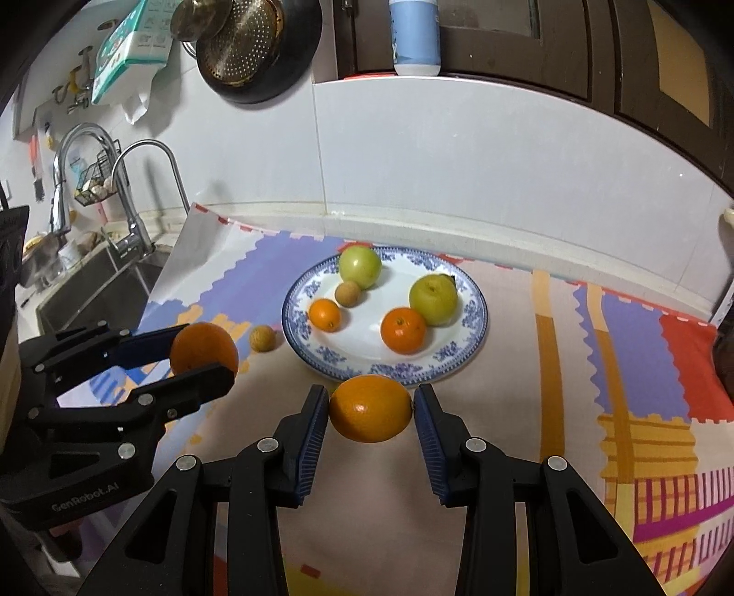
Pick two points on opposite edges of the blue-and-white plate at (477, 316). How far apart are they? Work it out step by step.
Actual span: about 21.7 cm
Edge pixels: (282, 307), (487, 323)
Span in the image = sqrt((487 - 282)^2 + (323 - 307)^2) = 206 px
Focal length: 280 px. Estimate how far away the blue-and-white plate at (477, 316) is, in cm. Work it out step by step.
Distance from the camera = focal length * actual span / span in the image = 280 * 21.7 / 206 = 29.5 cm
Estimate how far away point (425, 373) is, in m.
0.231
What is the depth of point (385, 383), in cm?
11.6
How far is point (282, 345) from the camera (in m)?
0.276
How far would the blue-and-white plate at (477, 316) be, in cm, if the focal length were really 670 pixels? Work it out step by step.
Distance from the camera = focal length * actual span / span in the image = 670 * 21.7 / 206 = 70.6 cm
